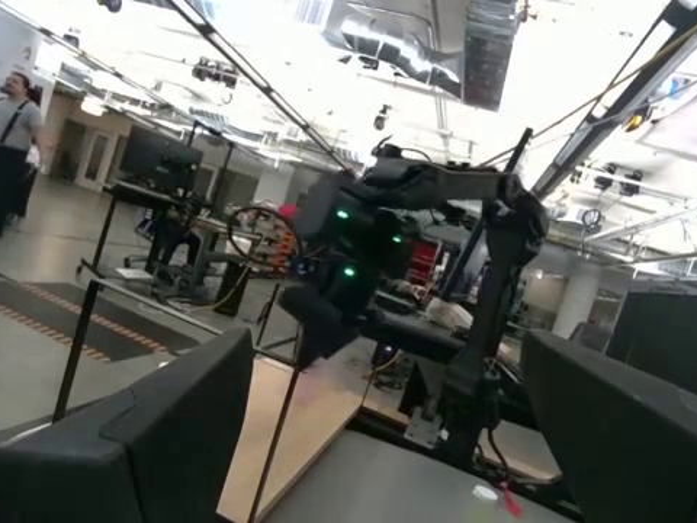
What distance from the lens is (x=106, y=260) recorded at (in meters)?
3.458

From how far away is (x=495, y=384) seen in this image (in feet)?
2.324

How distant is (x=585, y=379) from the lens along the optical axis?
0.270 feet

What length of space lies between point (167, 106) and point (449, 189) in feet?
14.080

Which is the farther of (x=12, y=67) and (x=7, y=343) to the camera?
(x=12, y=67)

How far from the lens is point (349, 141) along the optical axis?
13.798ft

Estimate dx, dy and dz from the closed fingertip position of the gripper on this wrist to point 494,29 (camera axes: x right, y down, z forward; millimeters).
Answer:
(752, -1230, 2347)

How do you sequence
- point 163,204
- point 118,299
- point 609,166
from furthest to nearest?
point 609,166 > point 163,204 > point 118,299

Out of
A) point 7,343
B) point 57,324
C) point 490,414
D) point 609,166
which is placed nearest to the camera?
point 490,414

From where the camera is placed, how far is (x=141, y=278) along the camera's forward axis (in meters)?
3.306

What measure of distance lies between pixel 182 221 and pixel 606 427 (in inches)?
139.86

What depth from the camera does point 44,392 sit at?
5.823ft

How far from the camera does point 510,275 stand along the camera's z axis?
68.0cm

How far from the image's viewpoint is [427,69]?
3046 millimetres

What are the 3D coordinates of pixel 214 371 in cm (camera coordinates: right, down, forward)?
(-2.4, 1.9, 8.2)

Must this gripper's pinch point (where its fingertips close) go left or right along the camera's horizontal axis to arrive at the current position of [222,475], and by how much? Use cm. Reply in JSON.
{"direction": "left", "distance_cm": 3.3}

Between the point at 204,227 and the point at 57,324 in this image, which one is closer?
the point at 57,324

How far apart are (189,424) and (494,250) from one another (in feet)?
2.185

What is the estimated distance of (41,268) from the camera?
2.969 metres

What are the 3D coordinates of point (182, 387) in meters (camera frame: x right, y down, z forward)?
(-0.026, 0.020, 0.073)

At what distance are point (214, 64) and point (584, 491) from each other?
15.232 feet

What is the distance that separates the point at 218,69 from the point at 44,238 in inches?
80.07

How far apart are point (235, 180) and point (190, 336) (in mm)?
1965

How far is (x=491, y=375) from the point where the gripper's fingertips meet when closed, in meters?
0.648

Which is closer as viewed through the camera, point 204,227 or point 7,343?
point 7,343

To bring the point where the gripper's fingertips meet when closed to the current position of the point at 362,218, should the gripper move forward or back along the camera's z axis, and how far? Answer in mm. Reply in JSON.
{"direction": "forward", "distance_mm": 394}

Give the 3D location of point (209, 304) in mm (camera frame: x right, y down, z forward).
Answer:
(-983, 304, 3324)
